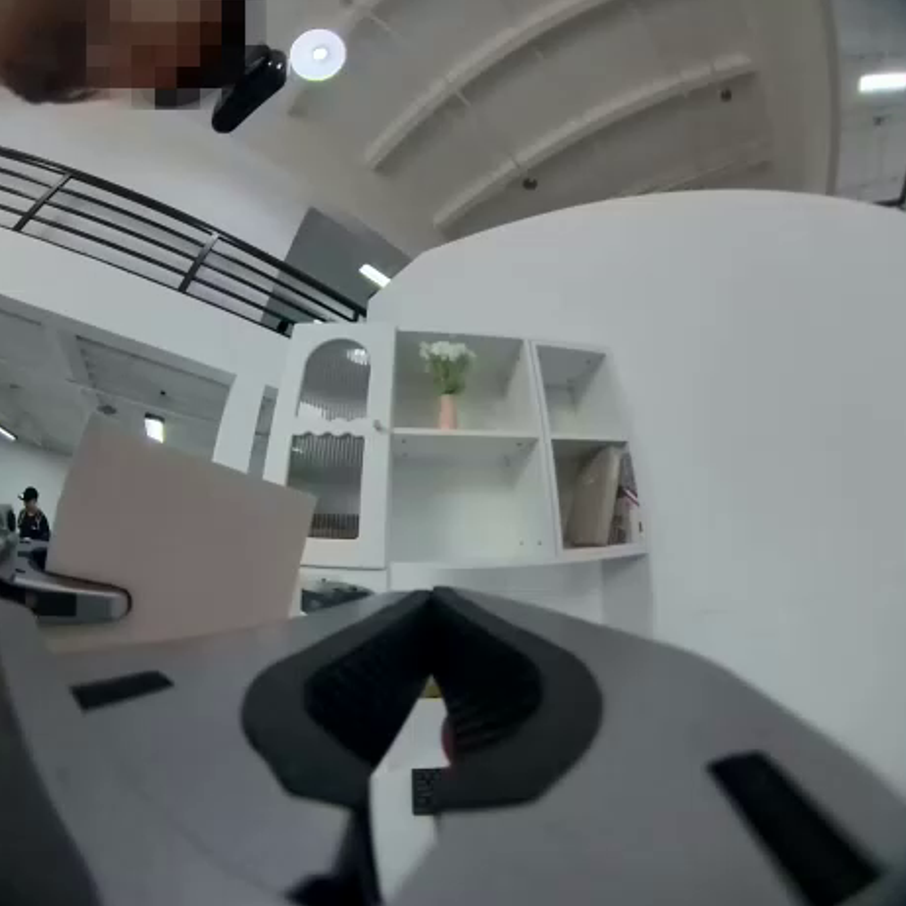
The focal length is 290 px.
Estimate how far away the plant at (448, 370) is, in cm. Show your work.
Physical size ≈ 14.2 cm
Edge pixels: (448, 342), (448, 393)
Apparent size = 393 - 342 = 51 px
Depth = focal length × physical size / apparent size = 290 × 14.2 / 51 = 80.7 cm
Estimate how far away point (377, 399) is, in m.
0.73
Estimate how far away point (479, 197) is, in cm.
395.7
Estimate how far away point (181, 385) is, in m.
2.12
